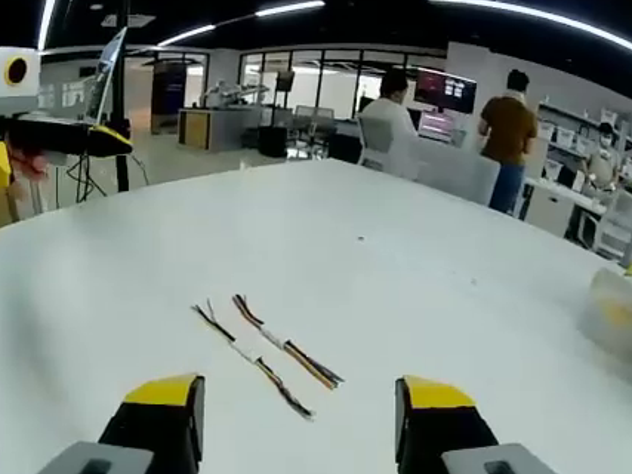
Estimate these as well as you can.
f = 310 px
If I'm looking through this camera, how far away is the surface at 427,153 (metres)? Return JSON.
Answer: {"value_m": 1.094}
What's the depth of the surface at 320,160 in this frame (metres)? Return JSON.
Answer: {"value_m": 1.185}
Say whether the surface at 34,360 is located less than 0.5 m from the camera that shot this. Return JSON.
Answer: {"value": true}
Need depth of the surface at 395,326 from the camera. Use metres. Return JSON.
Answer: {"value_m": 0.339}
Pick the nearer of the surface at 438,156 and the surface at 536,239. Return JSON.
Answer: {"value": "surface at 536,239"}
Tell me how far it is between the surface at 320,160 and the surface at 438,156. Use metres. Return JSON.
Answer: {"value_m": 0.452}
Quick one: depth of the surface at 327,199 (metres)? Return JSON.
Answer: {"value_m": 0.740}
